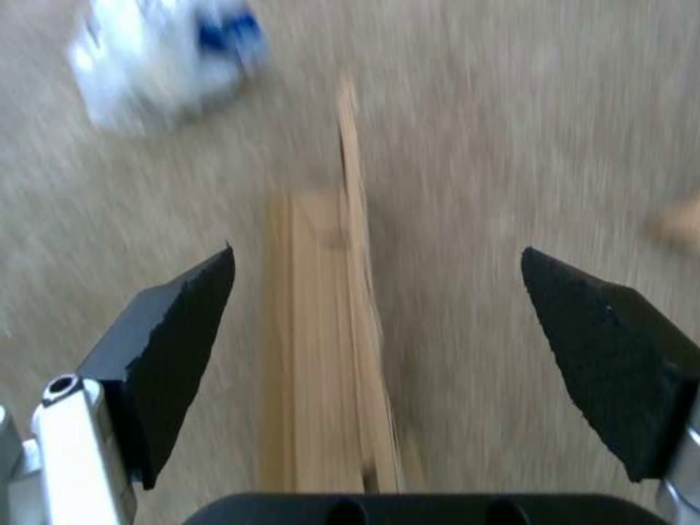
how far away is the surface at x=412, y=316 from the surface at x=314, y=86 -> Roughly 6.3 inches.
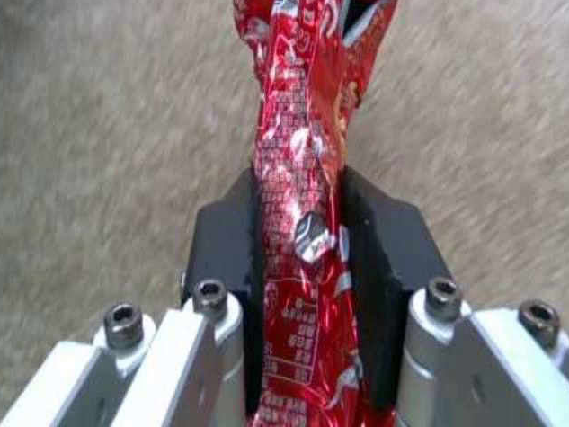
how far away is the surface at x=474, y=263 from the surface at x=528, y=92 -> Roughly 2.4 inches.
